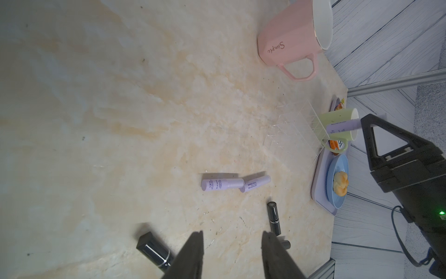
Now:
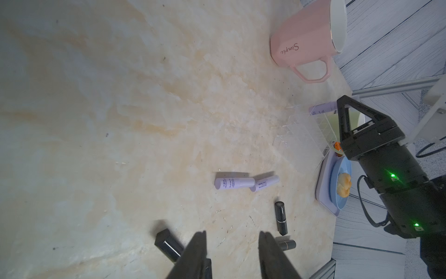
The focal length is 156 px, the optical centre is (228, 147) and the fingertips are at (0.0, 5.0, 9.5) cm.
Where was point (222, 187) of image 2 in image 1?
[208, 189]
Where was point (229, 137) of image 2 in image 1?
[216, 138]
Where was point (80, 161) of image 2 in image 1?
[55, 165]
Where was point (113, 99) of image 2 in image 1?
[89, 103]
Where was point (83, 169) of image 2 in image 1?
[58, 173]
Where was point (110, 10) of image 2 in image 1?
[84, 13]
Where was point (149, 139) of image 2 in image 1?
[128, 141]
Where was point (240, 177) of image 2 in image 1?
[228, 178]
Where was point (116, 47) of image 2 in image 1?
[91, 50]
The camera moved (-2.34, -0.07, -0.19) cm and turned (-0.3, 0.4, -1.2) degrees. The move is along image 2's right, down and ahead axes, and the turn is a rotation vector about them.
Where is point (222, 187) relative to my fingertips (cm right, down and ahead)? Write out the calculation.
Same point in image 1: (208, 189)
Lens distortion: small
Without the rotation = (208, 189) rotated by (0.3, -0.4, 1.2) degrees = (206, 188)
Shift in x = 206 - 222 = -16 px
Pixels from centre = 206 - 228 = -22 px
Depth = (focal length * move right - pixels from centre * move ahead) / shift = (156 * (-2.34) - (-22) * (-0.19)) / (-16) = (-365.04 - 4.18) / (-16) = -369.22 / (-16) = 23.1 cm
Right of the camera: about -0.9 cm
Down from the camera: about 5.6 cm
From the fingertips = (right, down, depth) - fingertips = (-0.9, 5.6, 23.1) - (0.0, 5.0, 9.5) = (-0.9, 0.6, 13.6) cm
Is that point where the fingertips would close? no
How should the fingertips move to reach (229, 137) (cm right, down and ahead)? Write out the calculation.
Same point in image 1: (216, 138)
Lens distortion: small
Without the rotation = (216, 138) rotated by (0.3, -0.4, 1.2) degrees = (215, 137)
Shift in x = 215 - 229 = -14 px
Pixels from centre = 215 - 228 = -13 px
Depth = (focal length * move right - pixels from centre * move ahead) / shift = (156 * (-2.34) - (-13) * (-0.19)) / (-14) = (-365.04 - 2.47) / (-14) = -367.51 / (-14) = 26.3 cm
Right of the camera: about 0.3 cm
Down from the camera: about -1.5 cm
From the fingertips = (right, down, depth) - fingertips = (0.3, -1.5, 26.3) - (0.0, 5.0, 9.5) = (0.3, -6.5, 16.8) cm
Is that point where the fingertips would close? no
